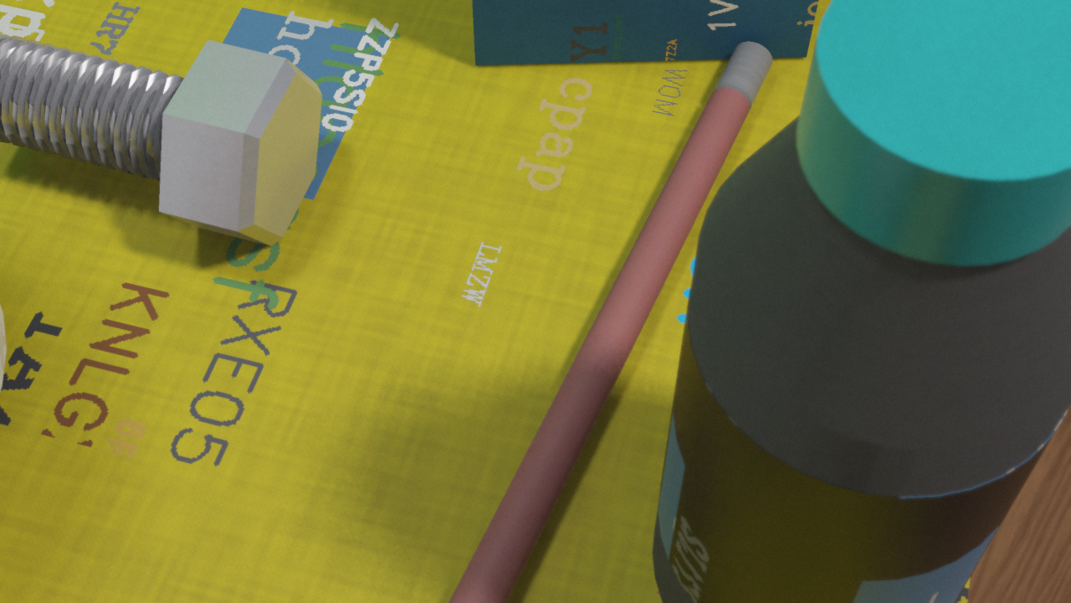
Find the distance between the spot at 684,241 and the camera. Answer in centimetres. No need to be exact.
Answer:
The camera's distance to the spot at 684,241 comes out to 26 cm.
i need the depth for the bottle located at 878,316
Answer in centimetres. No need to be exact.
Answer:
The camera's distance to the bottle located at 878,316 comes out to 15 cm.
how far between the spot at 293,593 and the spot at 290,52
Answer in centimetres. No need to be exact.
Answer:
The spot at 293,593 and the spot at 290,52 are 12 cm apart.
Report the depth value at the bolt located at 185,135. Answer in centimetres. No need to be exact.
Answer:
The z-distance from the camera to the bolt located at 185,135 is 24 cm.
